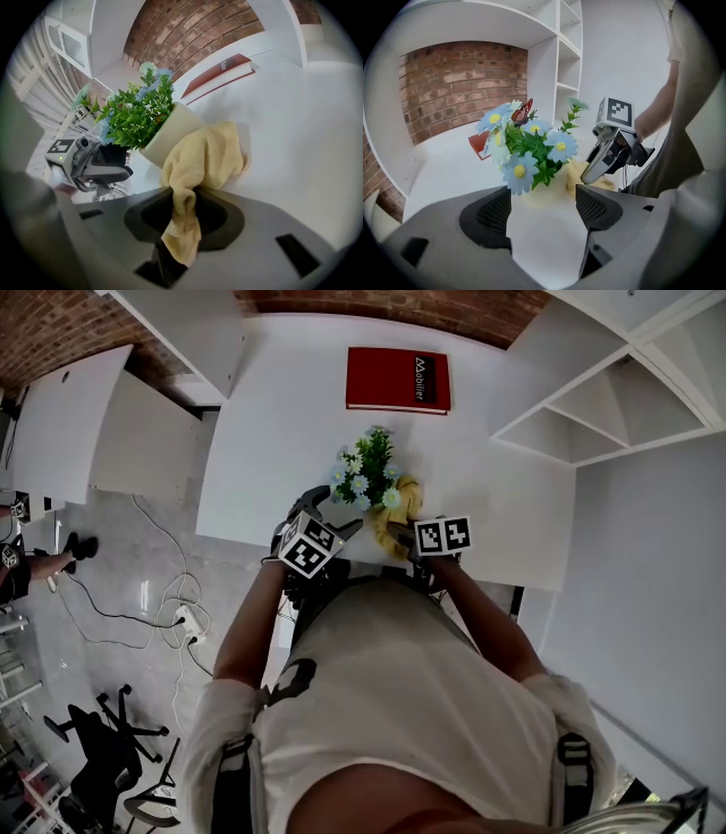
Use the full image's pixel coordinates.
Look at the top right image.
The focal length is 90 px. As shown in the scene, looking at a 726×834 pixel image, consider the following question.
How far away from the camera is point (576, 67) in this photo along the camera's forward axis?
1.534 ft

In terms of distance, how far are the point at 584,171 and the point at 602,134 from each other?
9.3 cm

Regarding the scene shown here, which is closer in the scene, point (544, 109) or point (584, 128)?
point (544, 109)

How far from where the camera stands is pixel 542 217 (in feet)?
0.43

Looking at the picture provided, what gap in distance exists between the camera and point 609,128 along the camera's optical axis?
0.15 meters

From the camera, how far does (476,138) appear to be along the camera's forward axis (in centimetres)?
30.4

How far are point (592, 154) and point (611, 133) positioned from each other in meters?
0.08

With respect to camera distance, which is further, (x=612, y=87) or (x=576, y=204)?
(x=612, y=87)

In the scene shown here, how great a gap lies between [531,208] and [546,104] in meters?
0.46

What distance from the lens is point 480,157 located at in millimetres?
249

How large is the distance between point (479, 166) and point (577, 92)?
2.321ft

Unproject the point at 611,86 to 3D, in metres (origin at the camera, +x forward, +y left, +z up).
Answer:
(0.582, -0.608, 0.529)

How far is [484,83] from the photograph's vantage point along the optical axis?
1.215ft

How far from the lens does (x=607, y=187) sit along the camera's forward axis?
0.16m

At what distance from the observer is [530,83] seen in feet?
1.53

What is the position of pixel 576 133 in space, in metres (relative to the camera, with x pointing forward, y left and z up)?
(0.481, -0.184, 0.060)

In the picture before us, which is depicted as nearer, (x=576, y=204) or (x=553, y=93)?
(x=576, y=204)
